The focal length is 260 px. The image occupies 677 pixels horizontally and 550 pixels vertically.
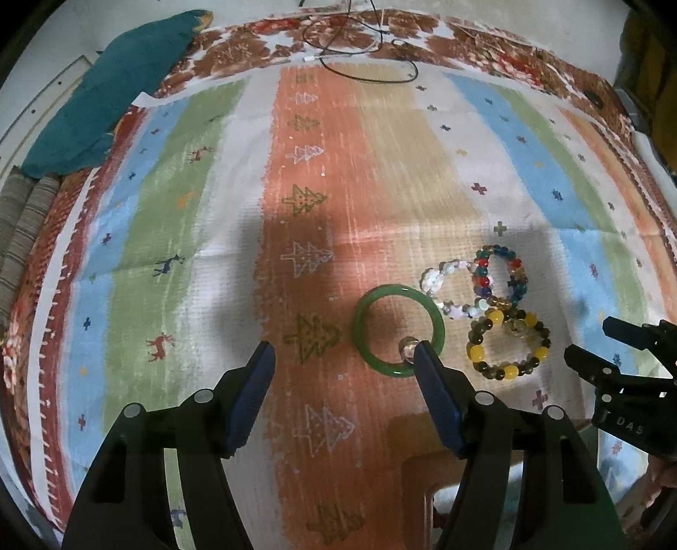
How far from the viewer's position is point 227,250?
0.729ft

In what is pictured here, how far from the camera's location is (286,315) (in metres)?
0.198

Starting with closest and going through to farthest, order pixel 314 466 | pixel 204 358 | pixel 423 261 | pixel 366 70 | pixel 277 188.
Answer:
pixel 314 466 < pixel 204 358 < pixel 423 261 < pixel 277 188 < pixel 366 70

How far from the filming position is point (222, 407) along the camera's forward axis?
0.224 ft

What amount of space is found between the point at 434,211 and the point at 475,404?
0.675 ft

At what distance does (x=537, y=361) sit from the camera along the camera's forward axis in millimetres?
176

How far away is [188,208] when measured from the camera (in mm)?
246

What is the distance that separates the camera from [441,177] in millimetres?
257

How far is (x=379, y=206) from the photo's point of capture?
241 mm

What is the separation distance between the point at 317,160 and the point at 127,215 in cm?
25.1

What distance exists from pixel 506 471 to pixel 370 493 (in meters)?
0.149

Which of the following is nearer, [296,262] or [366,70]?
[296,262]

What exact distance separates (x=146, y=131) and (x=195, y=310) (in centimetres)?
39.6

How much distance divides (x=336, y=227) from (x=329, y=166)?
80 millimetres

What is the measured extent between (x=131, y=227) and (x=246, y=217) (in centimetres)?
16.2

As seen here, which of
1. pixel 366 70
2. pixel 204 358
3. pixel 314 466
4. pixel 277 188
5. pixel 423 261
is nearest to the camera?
pixel 314 466

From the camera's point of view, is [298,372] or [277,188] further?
[277,188]

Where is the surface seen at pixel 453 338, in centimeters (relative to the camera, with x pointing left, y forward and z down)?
(-9.1, 19.1, 5.0)

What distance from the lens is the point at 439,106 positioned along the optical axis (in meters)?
0.322

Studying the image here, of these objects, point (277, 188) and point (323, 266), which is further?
point (277, 188)

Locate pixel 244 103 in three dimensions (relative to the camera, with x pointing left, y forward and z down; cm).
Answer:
(14.6, 32.8, -26.5)

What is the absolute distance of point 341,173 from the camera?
0.259 m

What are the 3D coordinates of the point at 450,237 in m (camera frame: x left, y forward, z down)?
(-0.103, 0.227, -0.035)
